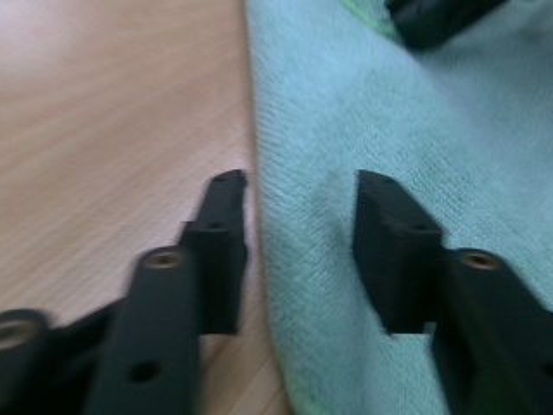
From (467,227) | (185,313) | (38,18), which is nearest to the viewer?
(185,313)

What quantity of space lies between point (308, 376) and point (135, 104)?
10.9 centimetres

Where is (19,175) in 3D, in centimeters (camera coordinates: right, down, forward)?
(-8.3, -1.0, 12.1)

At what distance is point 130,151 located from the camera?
0.130 metres

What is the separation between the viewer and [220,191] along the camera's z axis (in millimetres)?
95

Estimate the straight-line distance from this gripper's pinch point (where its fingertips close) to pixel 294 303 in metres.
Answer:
0.031

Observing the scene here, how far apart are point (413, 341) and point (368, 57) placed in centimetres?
11.6

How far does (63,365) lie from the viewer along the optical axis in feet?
0.201

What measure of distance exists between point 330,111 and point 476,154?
0.058 meters

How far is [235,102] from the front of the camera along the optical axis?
0.144 meters

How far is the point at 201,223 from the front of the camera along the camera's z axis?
0.262 ft

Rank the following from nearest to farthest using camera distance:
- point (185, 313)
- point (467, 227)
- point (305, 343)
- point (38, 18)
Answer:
1. point (185, 313)
2. point (305, 343)
3. point (467, 227)
4. point (38, 18)

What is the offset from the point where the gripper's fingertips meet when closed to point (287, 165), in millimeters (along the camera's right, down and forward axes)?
(-1, -9, 15)

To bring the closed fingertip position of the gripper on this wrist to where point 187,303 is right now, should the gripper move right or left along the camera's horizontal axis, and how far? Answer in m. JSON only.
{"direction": "left", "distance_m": 0.020}

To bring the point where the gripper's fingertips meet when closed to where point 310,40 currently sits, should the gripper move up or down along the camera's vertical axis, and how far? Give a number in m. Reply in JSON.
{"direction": "up", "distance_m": 0.067}

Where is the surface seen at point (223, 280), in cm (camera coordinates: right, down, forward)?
(-1.1, 1.6, 8.0)

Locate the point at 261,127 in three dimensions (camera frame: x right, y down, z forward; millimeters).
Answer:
(-5, -29, 134)

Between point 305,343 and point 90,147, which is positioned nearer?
point 305,343

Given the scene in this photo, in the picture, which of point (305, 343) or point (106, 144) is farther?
point (106, 144)

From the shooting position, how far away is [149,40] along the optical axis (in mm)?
151

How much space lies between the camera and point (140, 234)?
0.118 m

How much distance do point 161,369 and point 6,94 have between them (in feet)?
0.430

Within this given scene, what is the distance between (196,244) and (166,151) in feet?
0.212

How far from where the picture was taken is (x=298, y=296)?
0.100 meters

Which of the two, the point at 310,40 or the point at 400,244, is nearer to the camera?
the point at 400,244

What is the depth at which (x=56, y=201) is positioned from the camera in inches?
4.68

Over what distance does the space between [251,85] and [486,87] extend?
4.14 inches
